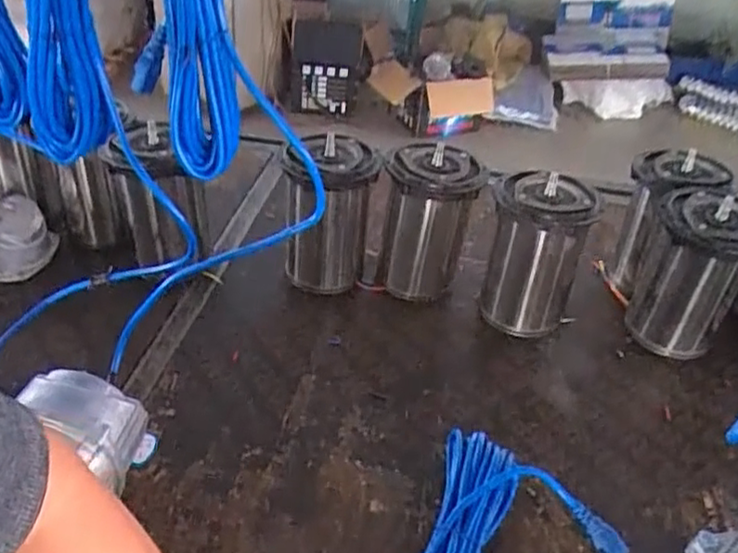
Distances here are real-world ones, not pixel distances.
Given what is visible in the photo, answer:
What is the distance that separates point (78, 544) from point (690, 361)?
0.849 metres

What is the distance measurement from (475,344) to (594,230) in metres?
0.335

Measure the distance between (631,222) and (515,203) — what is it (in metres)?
0.248

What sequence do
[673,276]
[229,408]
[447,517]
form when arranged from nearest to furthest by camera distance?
[447,517]
[229,408]
[673,276]

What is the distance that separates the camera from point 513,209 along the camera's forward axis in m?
0.902

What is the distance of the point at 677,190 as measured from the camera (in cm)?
93.1

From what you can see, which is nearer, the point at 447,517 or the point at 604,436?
the point at 447,517

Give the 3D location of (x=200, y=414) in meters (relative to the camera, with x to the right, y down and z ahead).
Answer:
(-0.202, 0.164, 0.788)

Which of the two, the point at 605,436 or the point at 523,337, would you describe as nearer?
the point at 605,436

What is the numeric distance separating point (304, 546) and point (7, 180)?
30.74 inches

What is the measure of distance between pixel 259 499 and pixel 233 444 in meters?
0.083

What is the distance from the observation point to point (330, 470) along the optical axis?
0.741 meters

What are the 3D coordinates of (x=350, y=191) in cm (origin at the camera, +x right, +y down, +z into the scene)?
(-2.6, -11.6, 91.3)

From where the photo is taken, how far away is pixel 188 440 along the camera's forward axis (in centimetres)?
75.5

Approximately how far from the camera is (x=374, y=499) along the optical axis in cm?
71.8

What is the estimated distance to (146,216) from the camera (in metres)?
0.944

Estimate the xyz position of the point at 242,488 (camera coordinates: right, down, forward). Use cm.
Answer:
(-13.5, 22.7, 71.0)

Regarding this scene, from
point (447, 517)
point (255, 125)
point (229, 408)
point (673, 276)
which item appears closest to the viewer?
point (447, 517)

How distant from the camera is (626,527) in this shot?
0.731m

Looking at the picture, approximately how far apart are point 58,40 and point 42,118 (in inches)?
4.06

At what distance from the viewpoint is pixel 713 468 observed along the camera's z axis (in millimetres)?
805

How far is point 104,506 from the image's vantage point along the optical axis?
370mm
